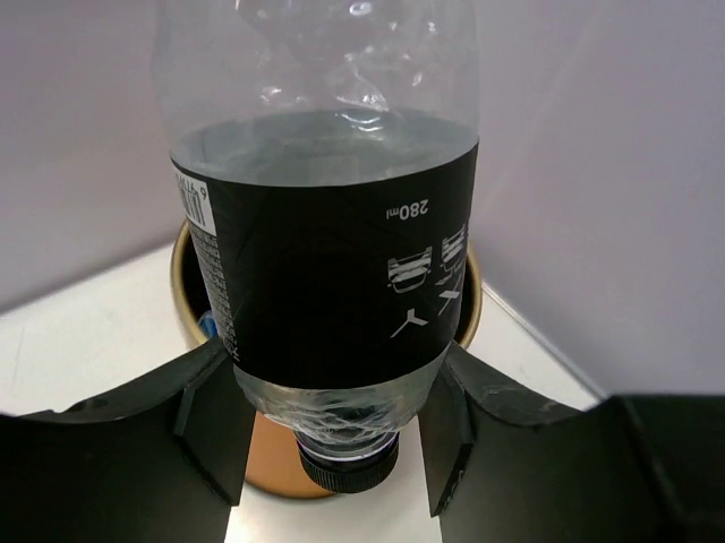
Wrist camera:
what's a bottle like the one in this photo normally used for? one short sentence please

it's used to store and pour liquid.

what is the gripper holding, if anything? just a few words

an upside-down clear bottle with a black label

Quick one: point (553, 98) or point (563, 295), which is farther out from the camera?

Point (563, 295) lies farther out.

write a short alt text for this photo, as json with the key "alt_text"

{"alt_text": "a robot gripper holds a clear bottle with a black label upside down in front of a round orange-brown container on a white surface"}

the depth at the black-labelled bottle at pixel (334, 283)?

It's about 8 cm away.

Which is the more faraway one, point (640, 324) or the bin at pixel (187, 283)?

I'd go with point (640, 324).

